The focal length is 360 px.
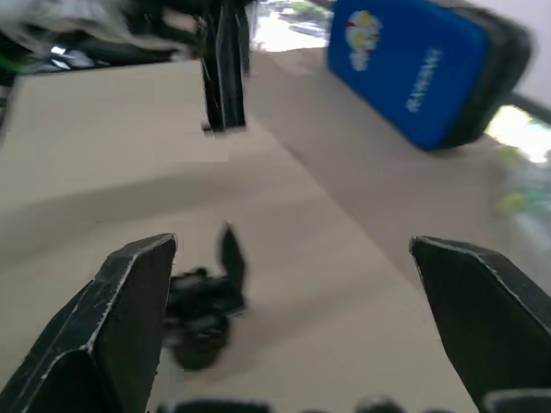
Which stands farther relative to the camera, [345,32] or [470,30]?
[345,32]

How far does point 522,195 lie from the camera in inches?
18.48

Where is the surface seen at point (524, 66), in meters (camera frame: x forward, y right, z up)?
(0.496, 0.344, 0.194)

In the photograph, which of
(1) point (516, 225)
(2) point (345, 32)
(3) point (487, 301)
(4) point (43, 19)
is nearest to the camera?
(3) point (487, 301)

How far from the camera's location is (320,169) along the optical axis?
0.505 m

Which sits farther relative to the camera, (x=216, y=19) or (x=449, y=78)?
(x=449, y=78)

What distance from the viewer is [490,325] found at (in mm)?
71

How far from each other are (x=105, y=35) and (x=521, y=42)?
0.510 m

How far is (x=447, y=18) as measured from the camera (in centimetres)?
49.2

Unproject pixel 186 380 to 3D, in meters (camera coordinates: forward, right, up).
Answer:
(0.281, -0.069, -0.136)

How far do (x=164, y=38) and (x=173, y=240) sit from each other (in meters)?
0.167

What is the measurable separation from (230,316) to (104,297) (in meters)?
0.207

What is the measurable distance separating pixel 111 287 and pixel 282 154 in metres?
0.458

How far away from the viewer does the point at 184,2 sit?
0.197 metres

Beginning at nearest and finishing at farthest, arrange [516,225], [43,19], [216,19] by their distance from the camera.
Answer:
1. [216,19]
2. [43,19]
3. [516,225]

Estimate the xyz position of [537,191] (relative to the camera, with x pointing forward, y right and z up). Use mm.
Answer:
(467, 340, 19)

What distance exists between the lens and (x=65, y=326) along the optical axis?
0.060m

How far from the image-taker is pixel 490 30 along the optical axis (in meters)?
0.460

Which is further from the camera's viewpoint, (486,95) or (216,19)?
(486,95)

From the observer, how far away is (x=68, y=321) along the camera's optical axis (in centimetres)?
6.1

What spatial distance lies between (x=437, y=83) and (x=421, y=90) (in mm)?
28

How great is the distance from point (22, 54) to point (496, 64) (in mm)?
526

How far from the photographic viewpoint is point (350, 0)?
648 mm
